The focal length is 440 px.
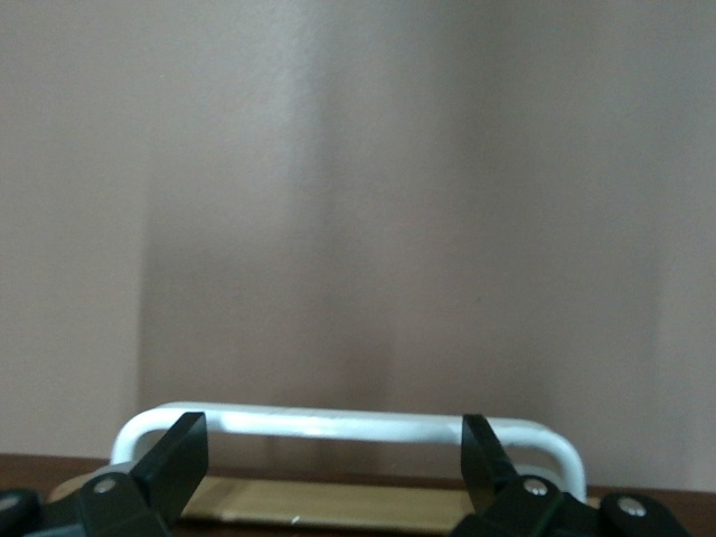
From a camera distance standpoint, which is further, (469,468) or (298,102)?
(298,102)

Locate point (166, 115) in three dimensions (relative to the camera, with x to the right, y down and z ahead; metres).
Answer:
(-0.135, -0.109, 0.297)

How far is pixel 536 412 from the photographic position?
0.294 meters

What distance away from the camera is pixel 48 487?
0.177 metres

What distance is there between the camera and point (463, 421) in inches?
5.76

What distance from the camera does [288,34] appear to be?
0.295 m

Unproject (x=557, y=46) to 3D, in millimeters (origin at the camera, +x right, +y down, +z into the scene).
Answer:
(133, -153, 290)

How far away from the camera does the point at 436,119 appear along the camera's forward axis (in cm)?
29.3

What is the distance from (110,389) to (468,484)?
0.865 feet

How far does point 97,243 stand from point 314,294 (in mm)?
155

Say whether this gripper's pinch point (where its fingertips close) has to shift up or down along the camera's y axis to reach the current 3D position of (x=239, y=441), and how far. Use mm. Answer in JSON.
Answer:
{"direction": "down", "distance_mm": 55}

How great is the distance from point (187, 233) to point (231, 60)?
0.122 metres

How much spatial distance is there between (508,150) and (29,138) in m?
0.331

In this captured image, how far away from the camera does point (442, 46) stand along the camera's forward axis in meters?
0.293

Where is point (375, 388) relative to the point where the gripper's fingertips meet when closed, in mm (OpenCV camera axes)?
(20, 17, 132)

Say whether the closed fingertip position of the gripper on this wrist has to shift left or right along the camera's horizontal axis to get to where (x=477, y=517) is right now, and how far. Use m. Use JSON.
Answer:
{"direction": "right", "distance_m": 0.034}

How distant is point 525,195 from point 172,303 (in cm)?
25.2

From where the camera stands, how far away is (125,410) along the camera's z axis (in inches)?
11.81

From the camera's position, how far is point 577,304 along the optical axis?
292 millimetres

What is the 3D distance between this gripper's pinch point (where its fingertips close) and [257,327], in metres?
0.149

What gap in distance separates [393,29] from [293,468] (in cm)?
30.9

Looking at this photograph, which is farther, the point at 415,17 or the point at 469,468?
the point at 415,17

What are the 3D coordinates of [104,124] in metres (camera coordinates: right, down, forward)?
(-0.178, -0.103, 0.298)

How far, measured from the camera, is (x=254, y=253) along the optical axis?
297mm
